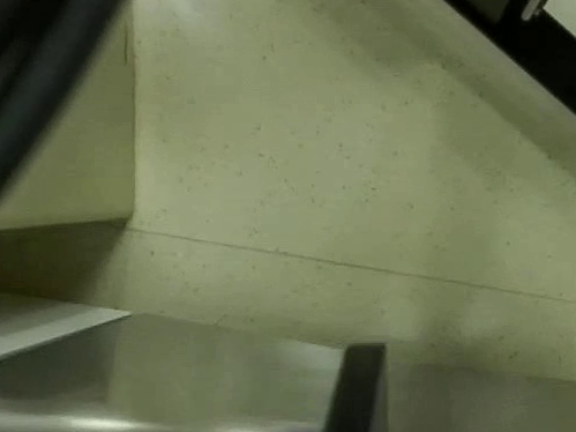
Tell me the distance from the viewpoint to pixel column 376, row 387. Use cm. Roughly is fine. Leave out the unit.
13
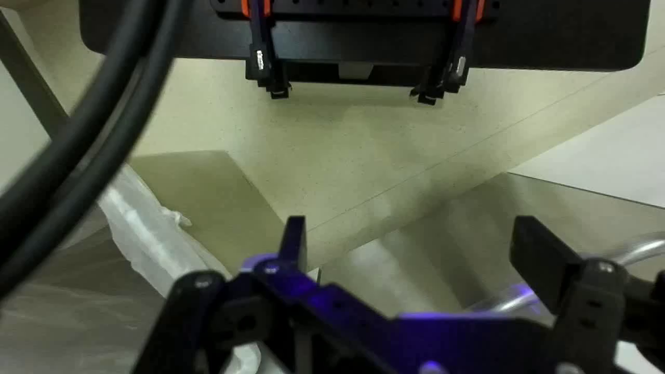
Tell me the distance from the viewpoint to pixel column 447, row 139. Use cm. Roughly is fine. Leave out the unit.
121
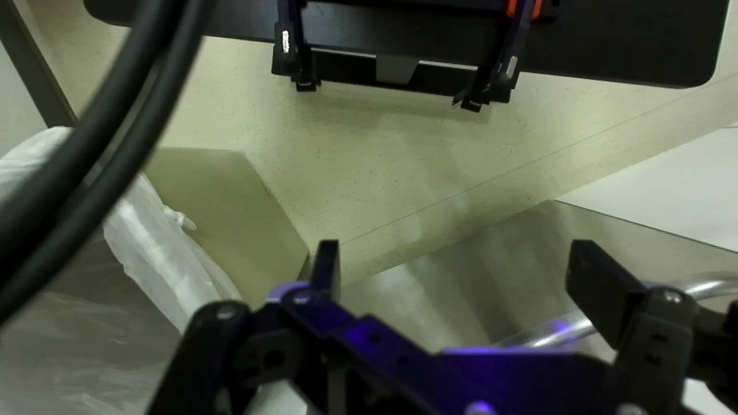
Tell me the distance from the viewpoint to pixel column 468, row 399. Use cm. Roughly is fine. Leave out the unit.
7
